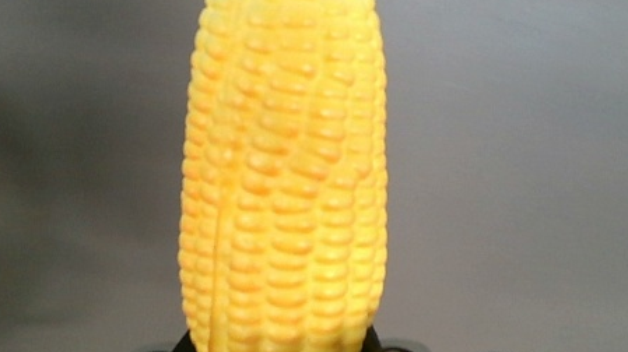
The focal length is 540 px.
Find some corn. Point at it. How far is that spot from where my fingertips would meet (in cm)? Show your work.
Where the fingertips would meet: at (288, 313), depth ≈ 16.4 cm
Corn: at (281, 257), depth ≈ 10.9 cm
Forward = object depth − fingertip depth = 10.9 − 16.4 = -5.5 cm
Right of the fingertips ≈ 0.2 cm
Down from the fingertips ≈ -3.1 cm
Total distance = √(forward² + right² + down²) = √((-5.5)² + 0.2² + (-3.1)²) = 6.3 cm
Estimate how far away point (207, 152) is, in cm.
11.2
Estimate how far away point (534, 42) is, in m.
0.353
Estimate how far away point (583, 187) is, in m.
0.380
